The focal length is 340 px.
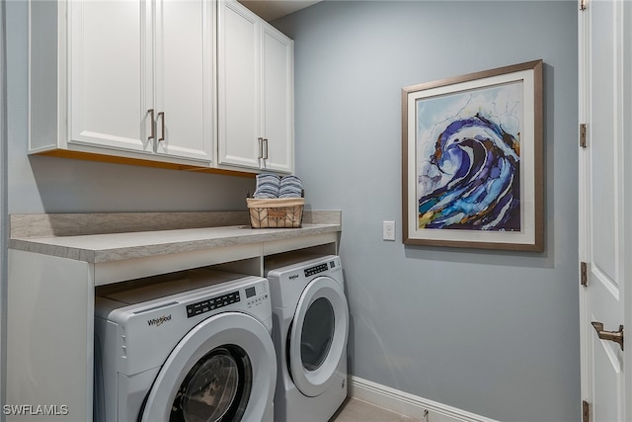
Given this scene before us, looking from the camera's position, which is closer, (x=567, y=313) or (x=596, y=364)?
(x=596, y=364)

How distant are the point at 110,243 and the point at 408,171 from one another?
4.96 feet

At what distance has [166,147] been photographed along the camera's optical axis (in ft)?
5.16

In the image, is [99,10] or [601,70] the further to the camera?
[99,10]

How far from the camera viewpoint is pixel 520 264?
1.69 metres

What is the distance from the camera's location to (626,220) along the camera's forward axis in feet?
2.61

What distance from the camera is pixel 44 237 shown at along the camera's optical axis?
4.61 feet

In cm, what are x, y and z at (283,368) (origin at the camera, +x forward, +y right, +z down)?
(160, -15, 74)

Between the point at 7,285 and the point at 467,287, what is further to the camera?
the point at 467,287

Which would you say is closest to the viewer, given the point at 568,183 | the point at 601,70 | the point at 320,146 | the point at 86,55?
the point at 601,70

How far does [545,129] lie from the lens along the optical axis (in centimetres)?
160

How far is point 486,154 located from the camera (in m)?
1.73

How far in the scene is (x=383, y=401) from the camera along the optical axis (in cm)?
208

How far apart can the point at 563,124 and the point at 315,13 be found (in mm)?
1662

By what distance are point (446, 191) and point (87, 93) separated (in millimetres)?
1711

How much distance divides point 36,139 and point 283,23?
5.85 feet

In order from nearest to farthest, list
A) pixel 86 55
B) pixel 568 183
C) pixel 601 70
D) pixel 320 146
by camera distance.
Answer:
pixel 601 70, pixel 86 55, pixel 568 183, pixel 320 146

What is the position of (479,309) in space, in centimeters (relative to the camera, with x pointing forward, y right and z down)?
(180, 86, 52)

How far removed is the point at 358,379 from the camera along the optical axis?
2.19m

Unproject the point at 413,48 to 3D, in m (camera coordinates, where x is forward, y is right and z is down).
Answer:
(1.96, 0.56, -0.94)

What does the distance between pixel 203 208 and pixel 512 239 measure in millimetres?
1740

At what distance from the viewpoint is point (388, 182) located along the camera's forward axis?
80.8 inches

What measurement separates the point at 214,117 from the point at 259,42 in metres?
0.62
